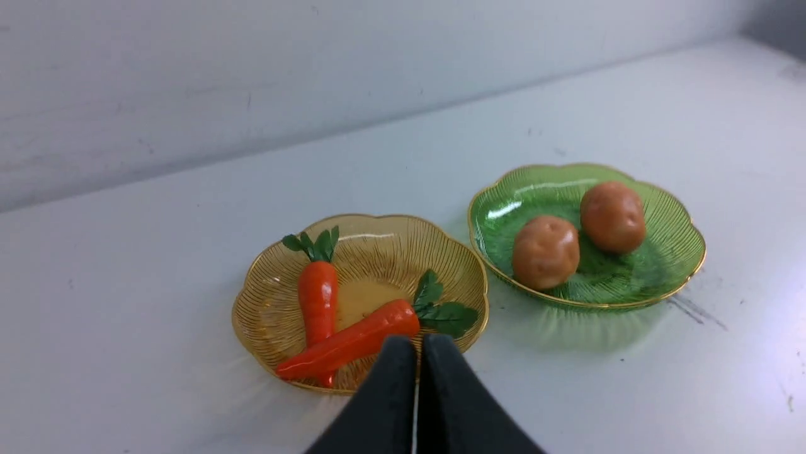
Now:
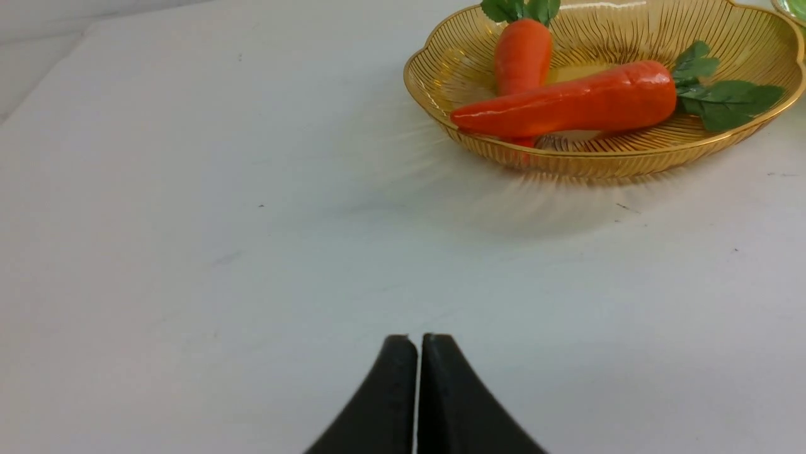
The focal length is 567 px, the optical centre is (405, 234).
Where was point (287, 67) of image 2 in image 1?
[118, 291]
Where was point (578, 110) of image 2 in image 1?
[359, 347]
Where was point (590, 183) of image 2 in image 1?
hidden
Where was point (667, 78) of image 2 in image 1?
[411, 311]
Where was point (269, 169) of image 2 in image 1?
[125, 413]
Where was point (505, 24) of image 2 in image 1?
[301, 253]
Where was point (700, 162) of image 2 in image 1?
hidden
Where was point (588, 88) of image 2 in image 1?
[363, 333]
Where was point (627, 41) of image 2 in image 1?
[388, 257]
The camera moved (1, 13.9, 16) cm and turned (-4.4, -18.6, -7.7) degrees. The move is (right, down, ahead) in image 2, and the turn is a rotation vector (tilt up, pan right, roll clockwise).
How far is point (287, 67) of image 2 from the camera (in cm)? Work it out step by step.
Match in image 1: (118, 291)
Lens distortion: small
Corrected for the turn = (118, 291) rotated by (4.4, 18.6, 7.7) degrees = (321, 220)
Shift in y = 220 − 67 = 153 px
Pixels from centre = 220 − 234 = -14 px
Depth = (focal length × move down − pixels from centre × move ahead) / shift = (567 × 13.9 − (-14) × 16) / 153 = (7881.3 − (-224)) / 153 = 8105.3 / 153 = 53.0 cm
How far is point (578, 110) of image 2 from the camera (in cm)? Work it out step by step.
Match in image 1: (359, 347)
Lens distortion: small
Corrected for the turn = (359, 347) rotated by (4.4, 18.6, 7.7) degrees = (533, 309)
Shift in y = 309 − 110 = 199 px
Pixels from centre = 309 − 234 = 75 px
Depth = (focal length × move down − pixels from centre × move ahead) / shift = (567 × 13.9 − 75 × 16) / 199 = (7881.3 − 1200) / 199 = 6681.3 / 199 = 33.6 cm
